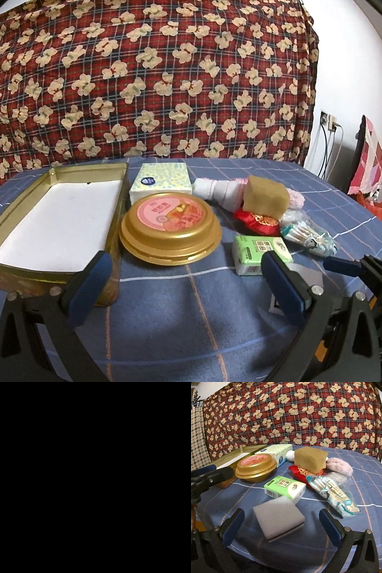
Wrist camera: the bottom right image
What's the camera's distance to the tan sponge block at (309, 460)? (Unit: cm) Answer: I'd say 17.8 centimeters.
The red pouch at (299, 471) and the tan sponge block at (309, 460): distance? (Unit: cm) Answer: Looks like 3.8 centimeters.
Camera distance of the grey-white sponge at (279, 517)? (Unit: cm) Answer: 10.7 centimeters, roughly.
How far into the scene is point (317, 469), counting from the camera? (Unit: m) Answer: Estimated at 0.179 meters.
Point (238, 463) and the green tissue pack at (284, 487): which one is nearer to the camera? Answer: I'd say the green tissue pack at (284, 487).
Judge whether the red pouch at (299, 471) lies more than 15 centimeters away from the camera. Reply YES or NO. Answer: YES
